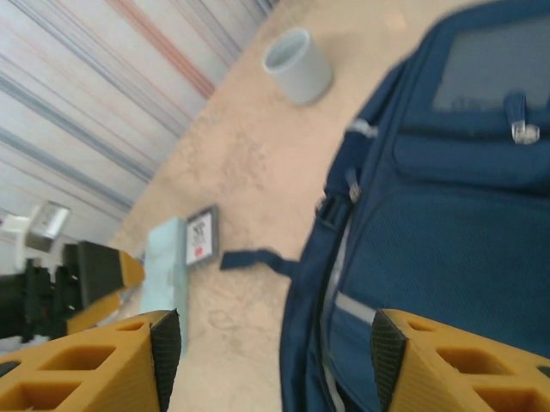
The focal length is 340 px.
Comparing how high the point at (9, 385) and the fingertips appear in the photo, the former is lower.
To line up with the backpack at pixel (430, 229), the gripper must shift right.
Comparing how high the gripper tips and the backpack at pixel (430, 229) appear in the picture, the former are lower.
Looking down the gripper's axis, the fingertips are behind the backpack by 5.0 inches.
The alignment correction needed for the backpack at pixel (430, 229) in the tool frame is 4.1 inches to the right and 1.6 inches down.
